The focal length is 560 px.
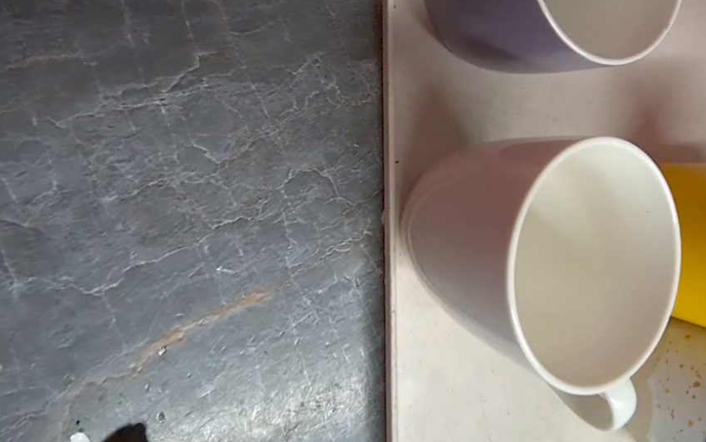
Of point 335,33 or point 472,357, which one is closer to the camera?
point 335,33

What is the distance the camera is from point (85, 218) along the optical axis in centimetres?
22.7

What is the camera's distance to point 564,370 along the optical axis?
196mm

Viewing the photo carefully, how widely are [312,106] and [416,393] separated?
0.139m

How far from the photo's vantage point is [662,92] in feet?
1.070

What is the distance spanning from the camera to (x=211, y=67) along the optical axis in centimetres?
23.4

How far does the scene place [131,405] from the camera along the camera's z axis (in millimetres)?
242

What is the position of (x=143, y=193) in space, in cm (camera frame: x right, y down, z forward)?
(-8.0, -1.2, 23.2)

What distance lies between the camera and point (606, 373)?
0.197m

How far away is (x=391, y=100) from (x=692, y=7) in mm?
230

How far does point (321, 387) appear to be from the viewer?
26.9 centimetres

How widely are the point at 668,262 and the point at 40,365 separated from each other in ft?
0.767

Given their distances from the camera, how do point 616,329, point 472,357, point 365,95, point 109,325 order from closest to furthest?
point 616,329
point 109,325
point 365,95
point 472,357

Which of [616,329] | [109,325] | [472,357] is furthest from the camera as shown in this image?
[472,357]

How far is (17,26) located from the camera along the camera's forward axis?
21.0 cm

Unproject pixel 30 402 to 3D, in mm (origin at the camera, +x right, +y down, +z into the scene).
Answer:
(-113, 58, 229)

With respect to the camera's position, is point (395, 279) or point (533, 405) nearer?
point (395, 279)

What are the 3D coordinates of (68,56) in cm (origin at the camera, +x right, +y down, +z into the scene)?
(-10.4, -5.8, 21.6)

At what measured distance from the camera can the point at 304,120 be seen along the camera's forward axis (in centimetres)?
25.0

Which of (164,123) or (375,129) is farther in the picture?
(375,129)

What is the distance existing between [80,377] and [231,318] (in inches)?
2.18

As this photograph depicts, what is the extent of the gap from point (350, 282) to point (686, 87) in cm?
25.1

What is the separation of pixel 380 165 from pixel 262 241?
0.062 m
